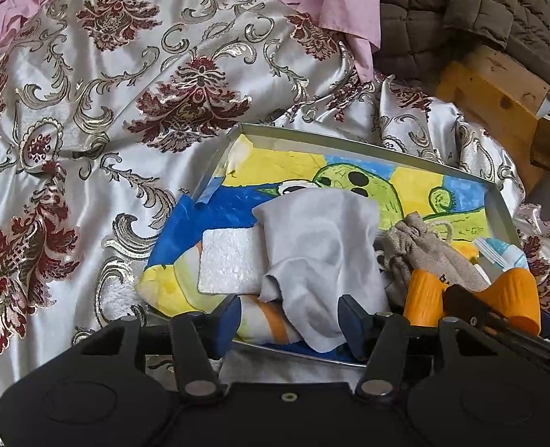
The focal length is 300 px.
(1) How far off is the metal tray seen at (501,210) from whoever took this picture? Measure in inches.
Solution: Somewhere near 12.0 inches.
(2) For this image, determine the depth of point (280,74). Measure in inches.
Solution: 16.8 inches or so.
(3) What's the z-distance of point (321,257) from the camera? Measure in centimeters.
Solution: Estimated at 20.8 centimeters.
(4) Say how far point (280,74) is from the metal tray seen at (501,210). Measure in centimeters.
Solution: Looks like 37.3 centimeters.
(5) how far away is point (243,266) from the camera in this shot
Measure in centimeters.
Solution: 22.4 centimeters from the camera.
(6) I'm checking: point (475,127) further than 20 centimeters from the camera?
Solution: Yes
